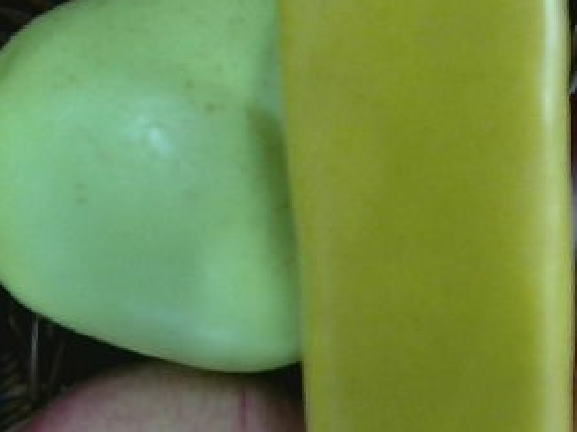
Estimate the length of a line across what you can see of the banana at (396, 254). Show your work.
Real span ≈ 3.8 cm
Opposite edges: (300, 256), (571, 251)
Span in the image = √((571 - 300)² + (256 - 251)²) = 271 px
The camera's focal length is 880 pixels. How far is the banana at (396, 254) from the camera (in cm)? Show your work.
Depth = focal length · real span / span in the image = 880 · 3.8 / 271 = 12.3 cm
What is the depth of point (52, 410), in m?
0.166
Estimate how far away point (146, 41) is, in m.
0.132
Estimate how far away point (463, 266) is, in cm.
11.9
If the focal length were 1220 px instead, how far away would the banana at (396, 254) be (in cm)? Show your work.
Depth = focal length · real span / span in the image = 1220 · 3.8 / 271 = 17.1 cm
